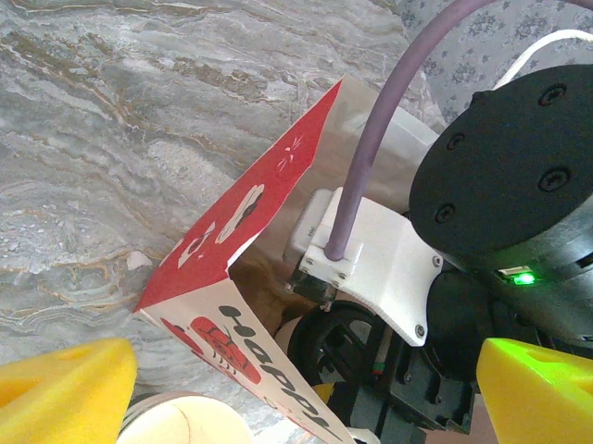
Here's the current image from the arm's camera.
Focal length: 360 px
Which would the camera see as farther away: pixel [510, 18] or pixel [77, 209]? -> Pixel [510, 18]
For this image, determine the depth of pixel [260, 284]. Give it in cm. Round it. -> 36 centimetres
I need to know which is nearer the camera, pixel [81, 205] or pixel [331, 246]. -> Pixel [331, 246]
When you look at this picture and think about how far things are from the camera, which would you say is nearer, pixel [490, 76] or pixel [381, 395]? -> Pixel [381, 395]
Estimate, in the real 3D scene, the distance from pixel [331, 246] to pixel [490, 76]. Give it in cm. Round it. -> 69 centimetres
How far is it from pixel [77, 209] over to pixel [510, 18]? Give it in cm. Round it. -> 73 centimetres
